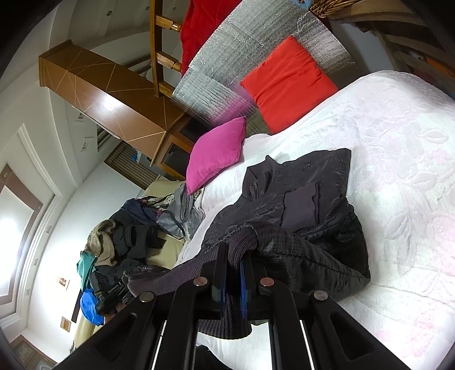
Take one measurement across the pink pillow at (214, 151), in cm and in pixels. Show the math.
Real size ≈ 36.9 cm
Edge pixels: (186, 171), (245, 130)
Size in pixels = √((245 − 186)² + (171 − 130)²) = 72 px
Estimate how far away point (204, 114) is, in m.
1.06
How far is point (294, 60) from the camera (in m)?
0.55
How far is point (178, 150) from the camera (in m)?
1.13
